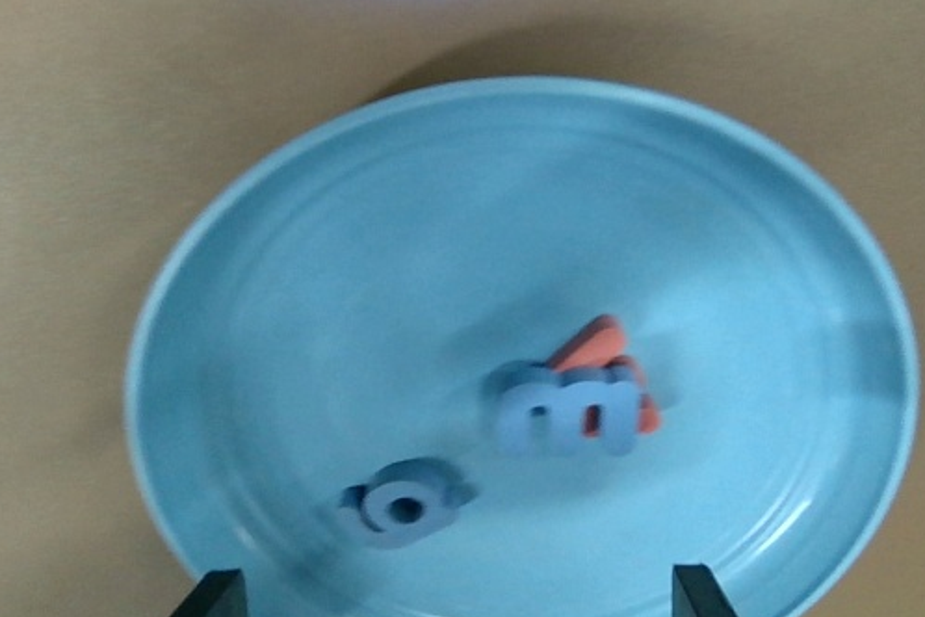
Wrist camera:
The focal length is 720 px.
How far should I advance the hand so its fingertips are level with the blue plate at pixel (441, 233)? 0.020 m
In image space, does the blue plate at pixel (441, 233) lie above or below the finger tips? above
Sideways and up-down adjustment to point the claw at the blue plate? 0.005 m left / 0.078 m up
